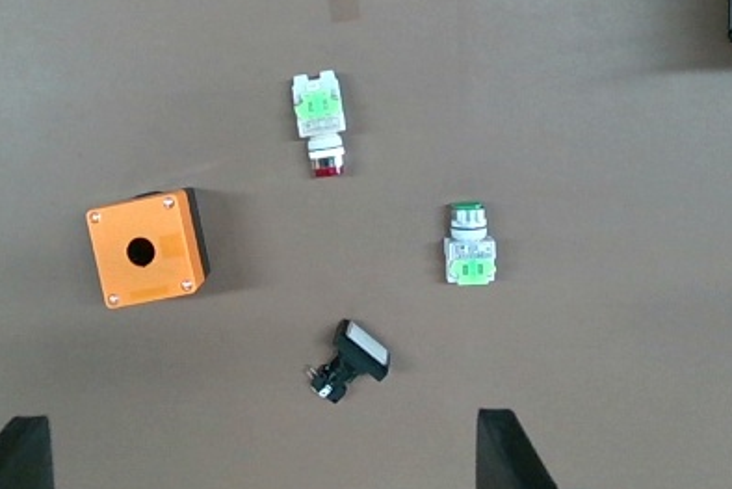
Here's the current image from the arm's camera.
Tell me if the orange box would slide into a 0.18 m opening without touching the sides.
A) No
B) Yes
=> B)
